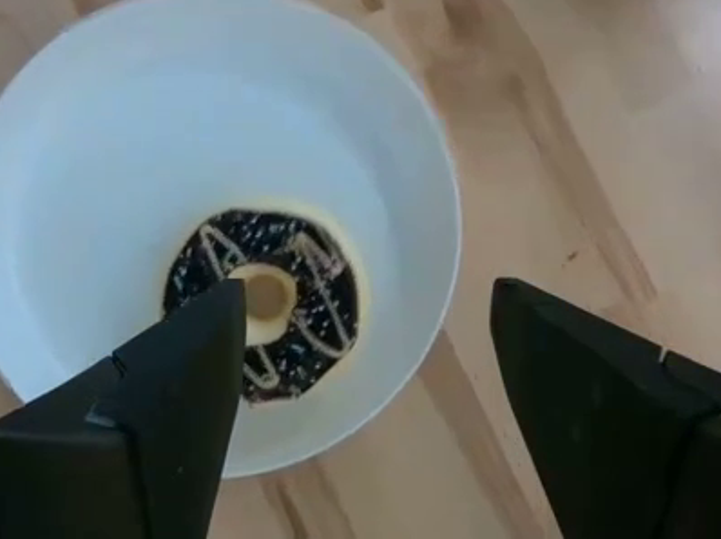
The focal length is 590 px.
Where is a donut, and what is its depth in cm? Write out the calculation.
Position in the image: (270, 248)
Opposite edges: (203, 224), (332, 366)
Size in pixels = √((332 − 203)² + (366 − 224)²) = 192 px
Actual size ≈ 7.0 cm
Depth = focal length × actual size / size in pixels = 590 × 7.0 / 192 = 21.5 cm
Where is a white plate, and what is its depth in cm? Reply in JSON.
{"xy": [211, 102], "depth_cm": 25.6}
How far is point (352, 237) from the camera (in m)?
0.25
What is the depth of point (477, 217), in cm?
26.4
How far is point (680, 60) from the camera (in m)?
0.29
